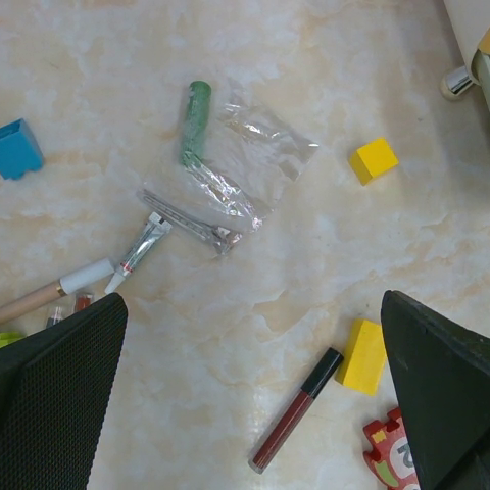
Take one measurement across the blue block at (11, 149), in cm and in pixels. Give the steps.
Real size ≈ 4.2 cm
Endpoints: (1, 127), (23, 176)
Apparent size = √((23 − 1)² + (176 − 127)²) = 54 px
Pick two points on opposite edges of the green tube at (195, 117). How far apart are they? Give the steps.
Real size ≈ 7.3 cm
Endpoints: (187, 168), (202, 80)
Apparent size = √((202 − 187)² + (168 − 80)²) = 89 px
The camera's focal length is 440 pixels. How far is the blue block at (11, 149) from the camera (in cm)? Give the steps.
Distance from the camera = focal length × real size ÷ apparent size = 440 × 4.2 ÷ 54 = 34.2 cm
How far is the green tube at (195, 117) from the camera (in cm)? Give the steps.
Distance from the camera = focal length × real size ÷ apparent size = 440 × 7.3 ÷ 89 = 36.1 cm
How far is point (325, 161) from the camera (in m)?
0.36
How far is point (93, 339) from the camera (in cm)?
11.8
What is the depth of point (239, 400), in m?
0.33
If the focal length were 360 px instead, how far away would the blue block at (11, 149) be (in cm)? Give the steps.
Distance from the camera = focal length × real size ÷ apparent size = 360 × 4.2 ÷ 54 = 28.0 cm
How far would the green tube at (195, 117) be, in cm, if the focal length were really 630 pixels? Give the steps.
Distance from the camera = focal length × real size ÷ apparent size = 630 × 7.3 ÷ 89 = 51.7 cm
